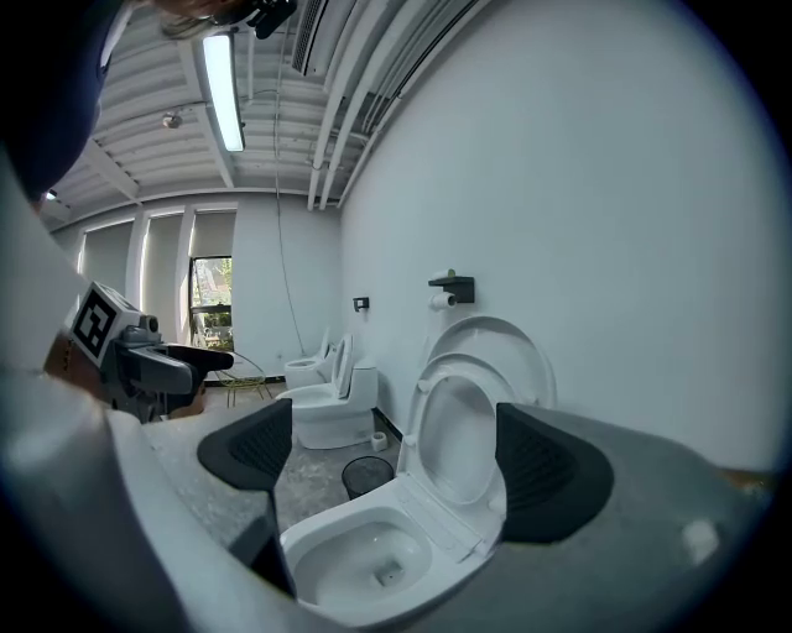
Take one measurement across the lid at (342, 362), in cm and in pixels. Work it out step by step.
Physical size ≈ 43.4 cm
Edge pixels: (338, 397), (346, 334)
Size in the image = √((346 − 338)² + (397 − 334)²) = 64 px
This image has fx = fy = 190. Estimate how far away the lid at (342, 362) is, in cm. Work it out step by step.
Depth = focal length × physical size / size in the image = 190 × 43.4 / 64 = 128.8 cm
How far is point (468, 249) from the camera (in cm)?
68.7
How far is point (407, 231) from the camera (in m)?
1.064
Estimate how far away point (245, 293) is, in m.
2.126
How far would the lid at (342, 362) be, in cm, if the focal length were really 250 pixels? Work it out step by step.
Depth = focal length × physical size / size in the image = 250 × 43.4 / 64 = 169.5 cm
